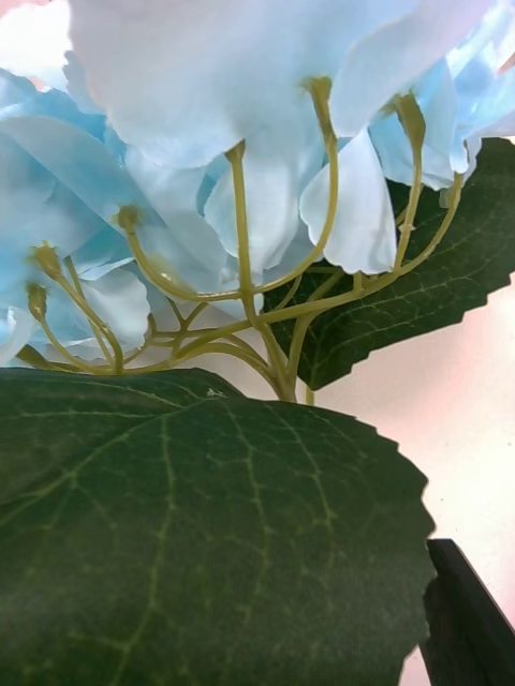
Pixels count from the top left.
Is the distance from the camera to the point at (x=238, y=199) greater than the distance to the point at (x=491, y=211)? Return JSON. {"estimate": false}
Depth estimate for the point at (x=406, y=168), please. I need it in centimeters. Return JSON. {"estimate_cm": 8.2}
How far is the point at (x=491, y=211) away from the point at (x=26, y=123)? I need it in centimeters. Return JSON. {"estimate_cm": 10.6}
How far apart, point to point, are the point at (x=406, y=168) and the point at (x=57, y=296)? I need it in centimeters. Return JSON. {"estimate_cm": 8.0}
